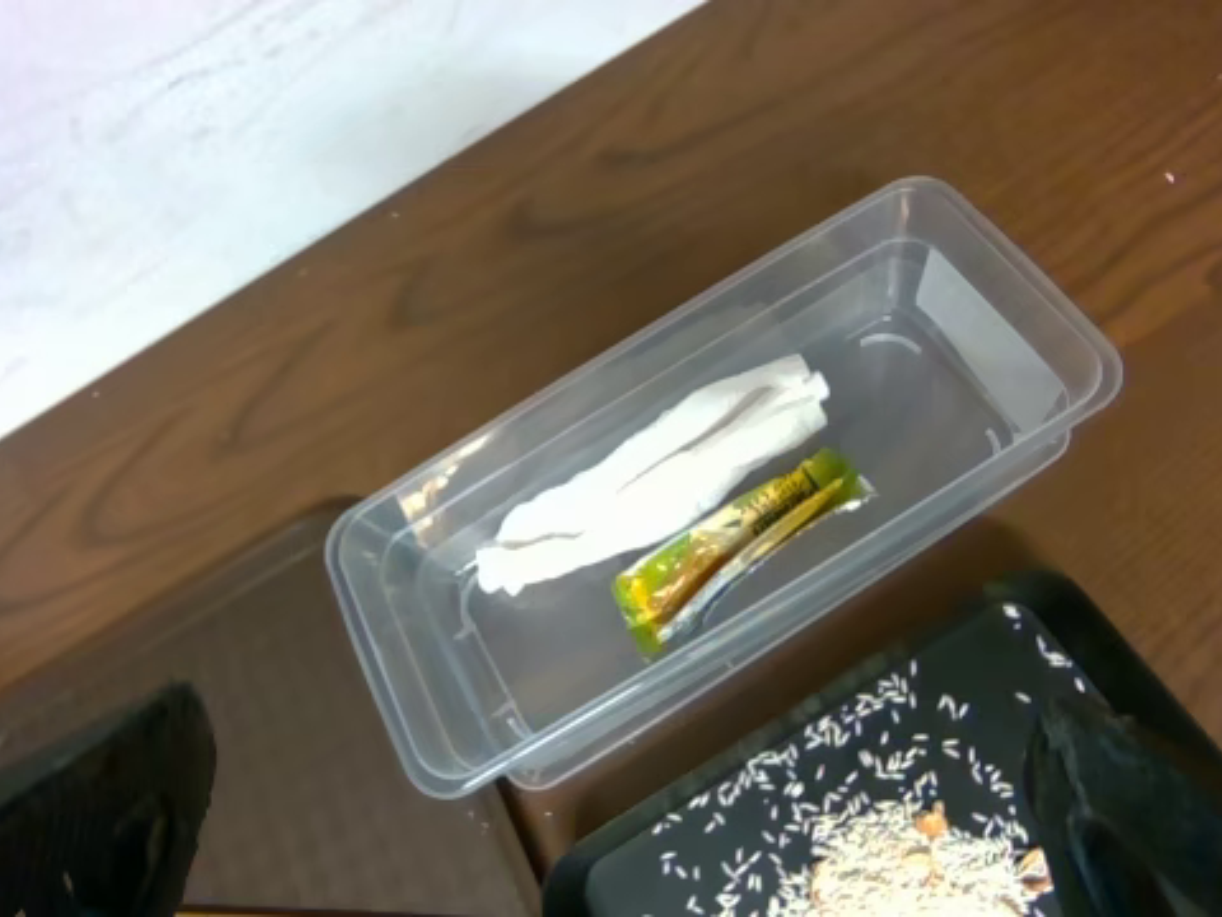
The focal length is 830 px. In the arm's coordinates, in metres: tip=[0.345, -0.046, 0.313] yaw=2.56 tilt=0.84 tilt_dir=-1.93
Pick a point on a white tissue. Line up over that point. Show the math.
White tissue: pixel (744, 419)
Going straight down, the gripper lands at: (773, 785)
Gap right in the image ≈ -0.002 m
Gap up in the image ≈ 0.170 m
Image right, in the arm's axes = (cos(yaw), sin(yaw)) = (cos(2.56), sin(2.56)) = (-0.836, 0.549)
Image up, in the arm's axes = (-sin(yaw), cos(yaw)) = (-0.549, -0.836)
Move = gap right * image right + gap up * image up = -0.002 * (-0.836, 0.549) + 0.170 * (-0.549, -0.836) = (-0.092, -0.143) m
Target = tip + move = (0.345, -0.046) + (-0.092, -0.143) = (0.253, -0.189) m
Distance to move = sqrt((-0.092)^2 + (-0.143)^2) = 0.170 m
Lined up before the move (within 0.02 m)? 0.170 >= 0.02, so no
